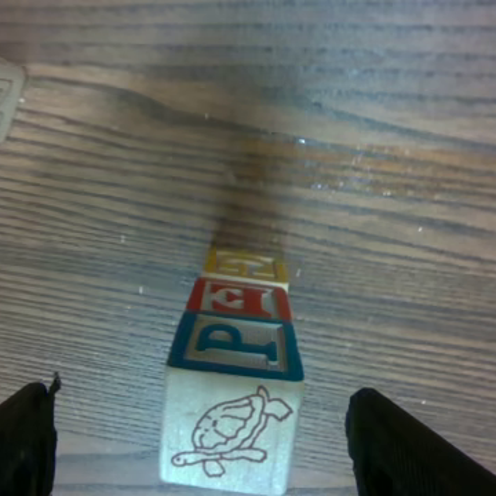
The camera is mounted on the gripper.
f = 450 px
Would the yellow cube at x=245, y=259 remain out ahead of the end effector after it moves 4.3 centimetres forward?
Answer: yep
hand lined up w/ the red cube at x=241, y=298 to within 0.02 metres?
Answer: yep
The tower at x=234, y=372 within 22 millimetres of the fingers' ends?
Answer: yep
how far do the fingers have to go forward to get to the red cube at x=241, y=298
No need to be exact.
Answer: 4 centimetres
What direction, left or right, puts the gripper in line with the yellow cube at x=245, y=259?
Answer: right
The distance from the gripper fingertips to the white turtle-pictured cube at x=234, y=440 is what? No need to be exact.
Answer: 1 centimetre
